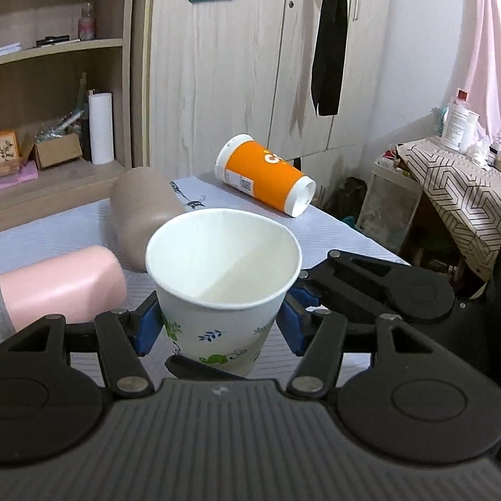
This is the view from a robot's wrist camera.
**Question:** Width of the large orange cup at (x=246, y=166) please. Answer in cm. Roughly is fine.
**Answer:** Width-wise, the large orange cup at (x=246, y=166) comes in at 7 cm.

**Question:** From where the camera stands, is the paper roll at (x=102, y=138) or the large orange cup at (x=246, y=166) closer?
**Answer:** The nearer to the camera, of the paper roll at (x=102, y=138) and the large orange cup at (x=246, y=166), is the large orange cup.

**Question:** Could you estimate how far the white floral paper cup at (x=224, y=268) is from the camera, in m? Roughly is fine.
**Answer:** The z-distance from the camera to the white floral paper cup at (x=224, y=268) is 0.15 m.

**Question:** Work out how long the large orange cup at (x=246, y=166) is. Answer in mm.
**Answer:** Lengthwise, the large orange cup at (x=246, y=166) comes in at around 151 mm.

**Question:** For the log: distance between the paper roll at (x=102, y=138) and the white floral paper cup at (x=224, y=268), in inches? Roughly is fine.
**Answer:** distance from the paper roll at (x=102, y=138) to the white floral paper cup at (x=224, y=268) is roughly 25 in

